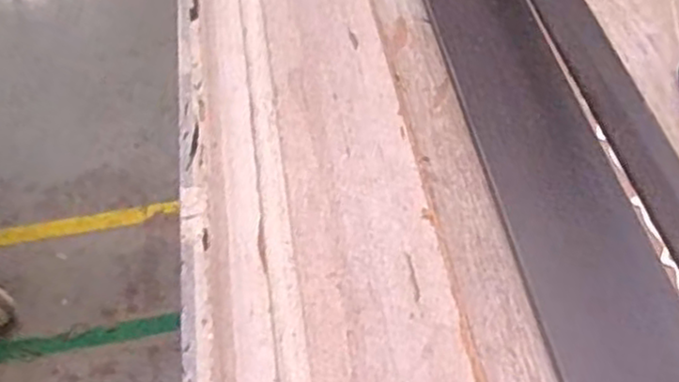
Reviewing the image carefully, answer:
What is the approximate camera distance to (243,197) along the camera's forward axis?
0.856 m

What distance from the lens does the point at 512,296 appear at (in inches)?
29.40

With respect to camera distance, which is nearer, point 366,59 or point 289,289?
point 289,289

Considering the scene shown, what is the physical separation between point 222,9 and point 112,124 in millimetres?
1072

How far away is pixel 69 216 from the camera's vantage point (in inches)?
72.24

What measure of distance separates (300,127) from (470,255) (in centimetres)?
27.6

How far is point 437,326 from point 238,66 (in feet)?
1.516

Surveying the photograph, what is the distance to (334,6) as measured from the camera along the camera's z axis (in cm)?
106.8

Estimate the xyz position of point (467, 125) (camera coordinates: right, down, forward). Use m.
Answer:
(0.160, -0.082, 0.901)

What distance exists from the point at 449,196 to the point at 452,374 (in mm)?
219

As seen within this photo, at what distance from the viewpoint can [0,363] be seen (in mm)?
1612

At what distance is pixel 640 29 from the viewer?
0.975 m

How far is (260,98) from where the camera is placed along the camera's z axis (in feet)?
3.122

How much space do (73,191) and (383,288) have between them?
1349mm

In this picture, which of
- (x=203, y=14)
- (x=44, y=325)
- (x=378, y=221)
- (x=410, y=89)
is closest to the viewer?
(x=378, y=221)

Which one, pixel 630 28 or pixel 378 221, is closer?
pixel 378 221

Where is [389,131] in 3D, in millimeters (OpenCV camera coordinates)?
(62, -73, 898)

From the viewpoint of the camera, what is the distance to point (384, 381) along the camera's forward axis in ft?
2.285

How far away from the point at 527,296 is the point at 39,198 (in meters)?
1.465

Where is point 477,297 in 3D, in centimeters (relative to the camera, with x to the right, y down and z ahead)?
(14.2, 10.9, 74.6)

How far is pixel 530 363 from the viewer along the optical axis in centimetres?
70.1

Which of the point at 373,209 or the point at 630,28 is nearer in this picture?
the point at 373,209

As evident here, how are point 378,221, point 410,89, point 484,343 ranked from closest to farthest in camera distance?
1. point 484,343
2. point 378,221
3. point 410,89
